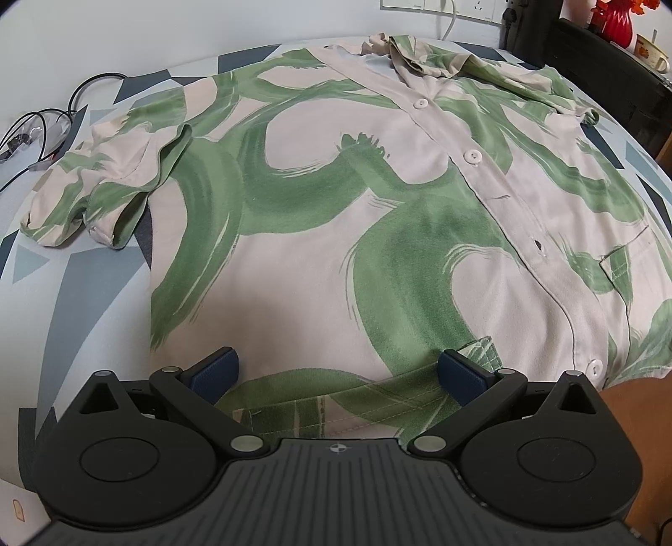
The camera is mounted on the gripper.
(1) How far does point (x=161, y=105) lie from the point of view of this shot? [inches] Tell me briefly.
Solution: Looking through the camera, point (x=161, y=105) is about 10.4 inches away.
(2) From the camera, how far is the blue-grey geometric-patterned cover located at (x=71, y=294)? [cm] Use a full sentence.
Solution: The estimated depth of the blue-grey geometric-patterned cover located at (x=71, y=294) from the camera is 16.3 centimeters.
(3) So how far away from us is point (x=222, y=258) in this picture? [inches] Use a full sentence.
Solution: In this image, the depth of point (x=222, y=258) is roughly 6.7 inches.
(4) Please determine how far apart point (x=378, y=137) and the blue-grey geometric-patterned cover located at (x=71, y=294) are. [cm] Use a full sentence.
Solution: Point (x=378, y=137) and the blue-grey geometric-patterned cover located at (x=71, y=294) sit about 25.2 centimeters from each other.
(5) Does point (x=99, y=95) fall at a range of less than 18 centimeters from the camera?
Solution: No.
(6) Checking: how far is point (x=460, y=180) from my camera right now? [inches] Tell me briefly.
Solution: Point (x=460, y=180) lies at roughly 7.7 inches from the camera.
